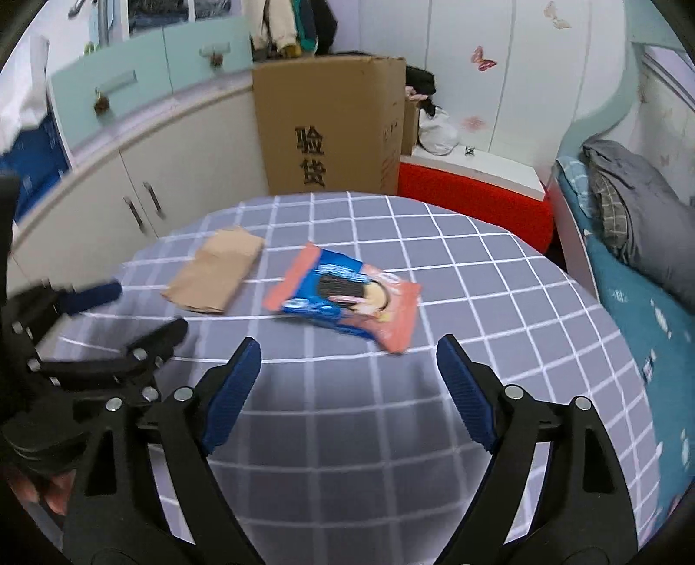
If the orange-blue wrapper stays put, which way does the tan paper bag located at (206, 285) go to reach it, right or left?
right
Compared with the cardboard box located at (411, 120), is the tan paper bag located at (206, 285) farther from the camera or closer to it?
closer
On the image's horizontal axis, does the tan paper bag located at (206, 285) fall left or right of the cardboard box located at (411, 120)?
left
